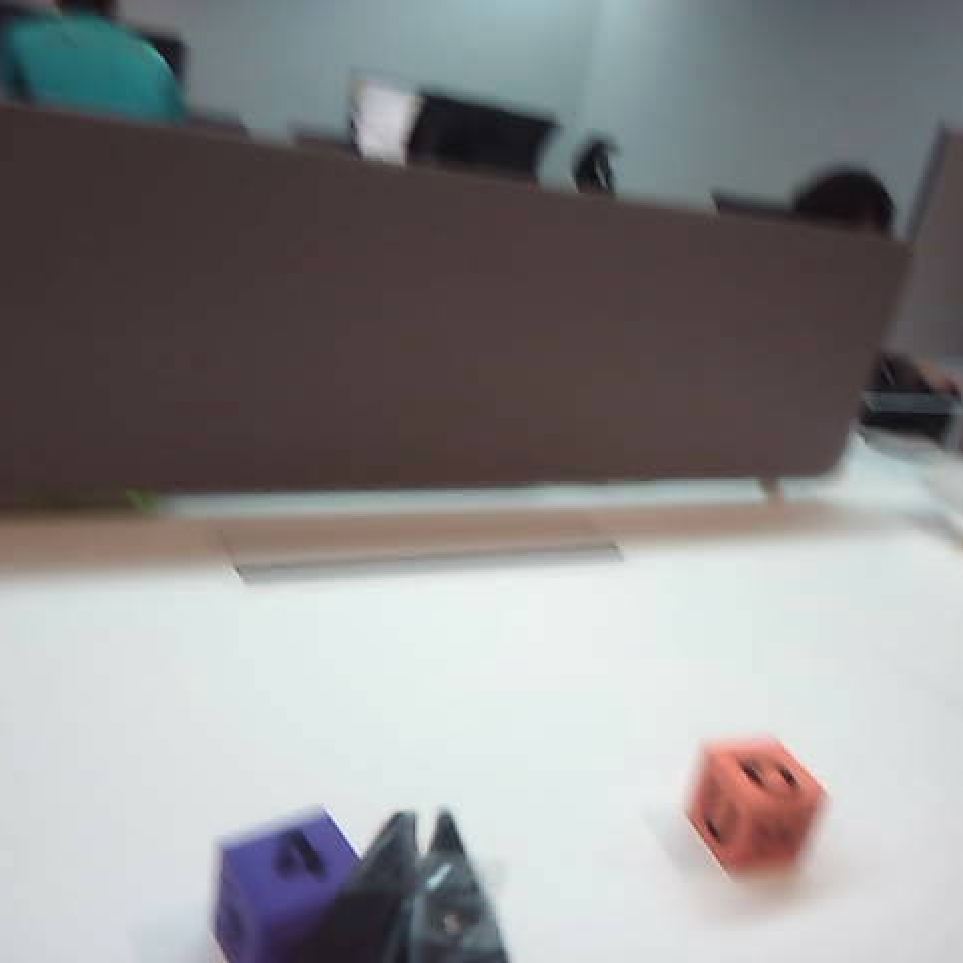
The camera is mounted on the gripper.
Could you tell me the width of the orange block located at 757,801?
7.8 centimeters

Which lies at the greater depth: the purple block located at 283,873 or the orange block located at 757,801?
the orange block

